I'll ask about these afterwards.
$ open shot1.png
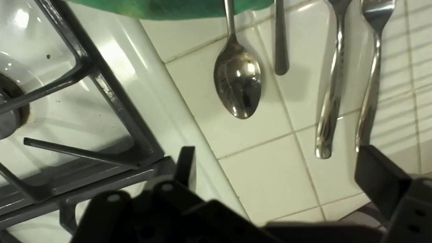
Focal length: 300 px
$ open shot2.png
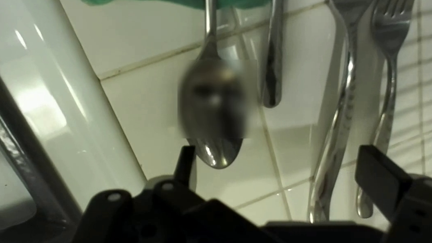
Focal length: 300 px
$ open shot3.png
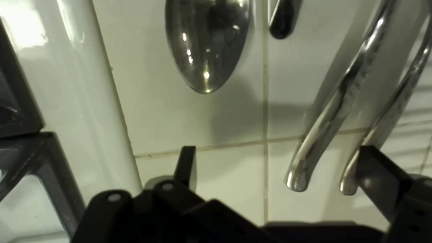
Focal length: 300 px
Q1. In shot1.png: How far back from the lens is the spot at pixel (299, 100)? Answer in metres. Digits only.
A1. 0.267

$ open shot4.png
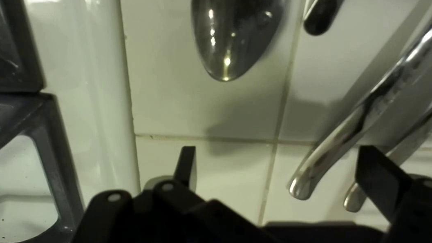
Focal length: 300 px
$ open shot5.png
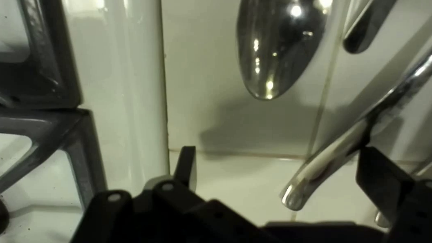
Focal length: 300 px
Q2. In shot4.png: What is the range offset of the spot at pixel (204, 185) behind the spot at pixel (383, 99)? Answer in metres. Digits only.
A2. 0.040

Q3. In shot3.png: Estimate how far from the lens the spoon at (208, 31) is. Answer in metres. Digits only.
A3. 0.125

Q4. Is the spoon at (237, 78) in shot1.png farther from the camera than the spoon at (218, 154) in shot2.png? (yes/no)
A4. Yes.

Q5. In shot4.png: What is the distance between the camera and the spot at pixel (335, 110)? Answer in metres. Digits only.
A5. 0.159

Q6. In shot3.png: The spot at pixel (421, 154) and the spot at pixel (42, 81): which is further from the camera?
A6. spot at pixel (421, 154)

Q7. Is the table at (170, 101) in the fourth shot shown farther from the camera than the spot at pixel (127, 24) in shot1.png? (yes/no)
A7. No.

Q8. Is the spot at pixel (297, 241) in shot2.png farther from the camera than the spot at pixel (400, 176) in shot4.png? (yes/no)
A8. No.

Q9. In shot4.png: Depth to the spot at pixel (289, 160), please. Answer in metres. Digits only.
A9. 0.179

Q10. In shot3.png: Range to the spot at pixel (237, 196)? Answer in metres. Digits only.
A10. 0.205

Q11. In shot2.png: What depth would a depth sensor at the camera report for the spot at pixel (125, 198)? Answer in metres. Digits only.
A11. 0.107

